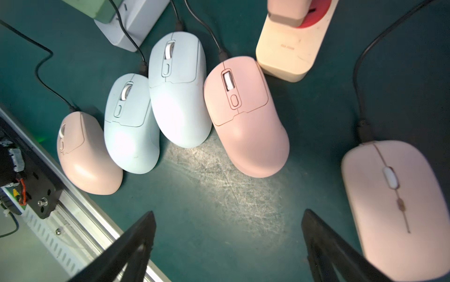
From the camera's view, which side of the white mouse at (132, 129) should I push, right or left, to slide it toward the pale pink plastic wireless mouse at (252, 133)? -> left
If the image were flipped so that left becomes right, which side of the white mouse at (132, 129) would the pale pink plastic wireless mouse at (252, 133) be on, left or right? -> left
